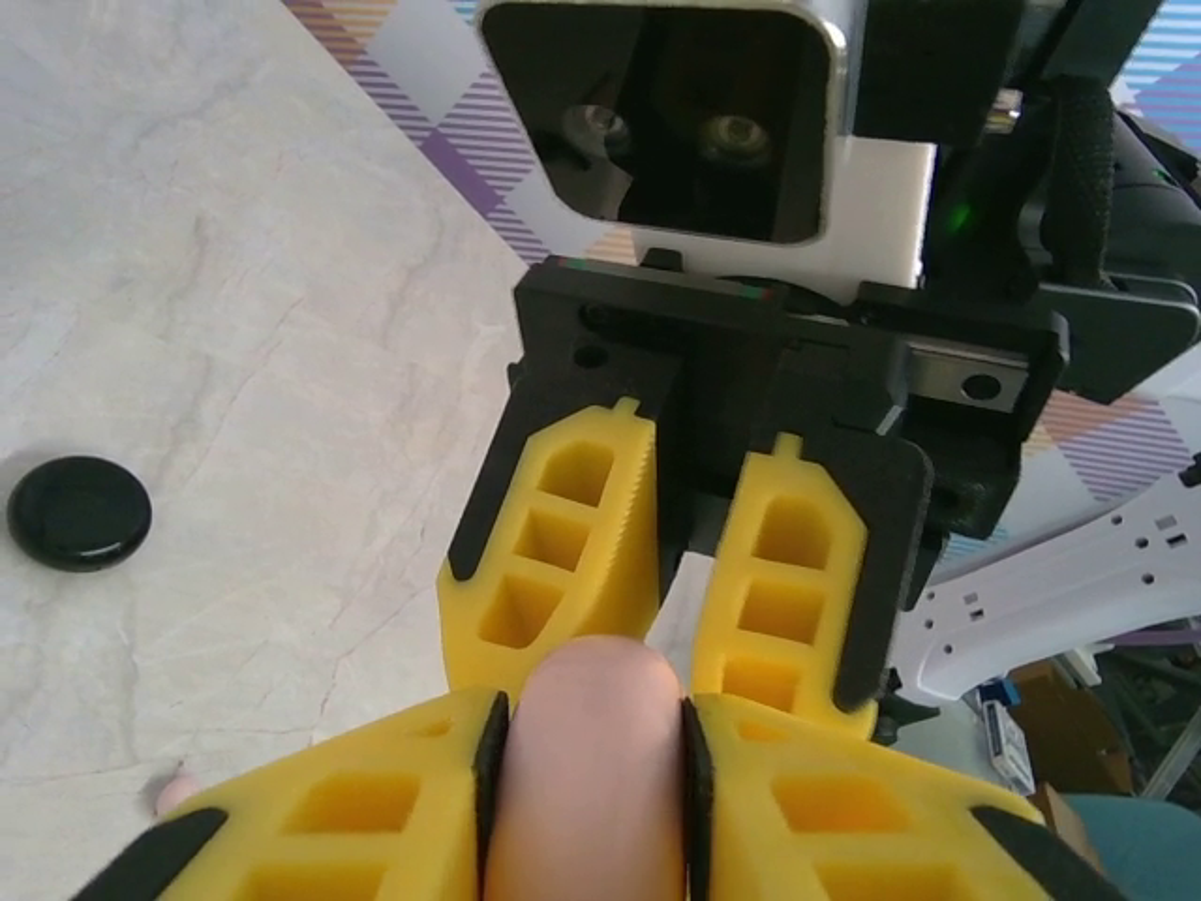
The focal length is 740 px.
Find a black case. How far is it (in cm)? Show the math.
Position in the image: (81, 511)
Endpoints: (79, 457), (79, 571)
Span in pixels = 571 - 457 = 114 px
True span ≈ 4.7 cm
Depth = focal length × true span / span in pixels = 740 × 4.7 / 114 = 30.5 cm
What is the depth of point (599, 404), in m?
0.119
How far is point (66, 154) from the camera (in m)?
0.382
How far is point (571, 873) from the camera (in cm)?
6.6
